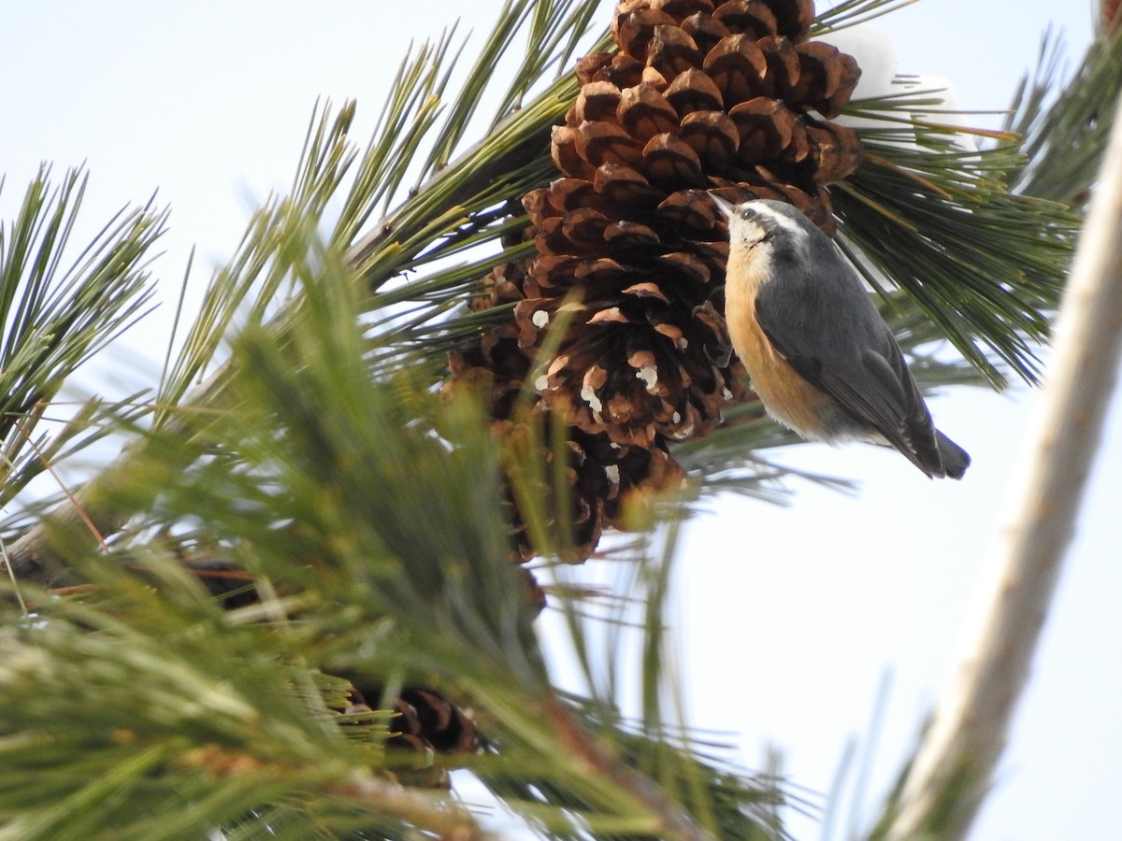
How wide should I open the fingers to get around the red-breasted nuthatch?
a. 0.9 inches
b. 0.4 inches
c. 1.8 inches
c.
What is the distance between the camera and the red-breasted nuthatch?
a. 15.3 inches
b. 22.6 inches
b.
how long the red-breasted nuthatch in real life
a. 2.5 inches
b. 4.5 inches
b.
